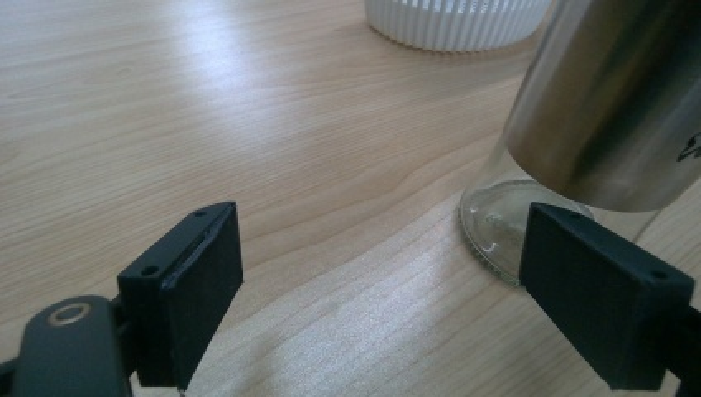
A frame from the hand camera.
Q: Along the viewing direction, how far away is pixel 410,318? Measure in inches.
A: 5.1 inches.
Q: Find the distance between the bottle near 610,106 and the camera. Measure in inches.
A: 3.4 inches.
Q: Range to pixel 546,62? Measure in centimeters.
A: 9.8 centimeters.
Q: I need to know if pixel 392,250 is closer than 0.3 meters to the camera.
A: Yes.
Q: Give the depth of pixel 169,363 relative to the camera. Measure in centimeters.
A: 6.7 centimeters.
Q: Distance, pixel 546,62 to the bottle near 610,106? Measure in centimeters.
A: 2.2 centimeters.
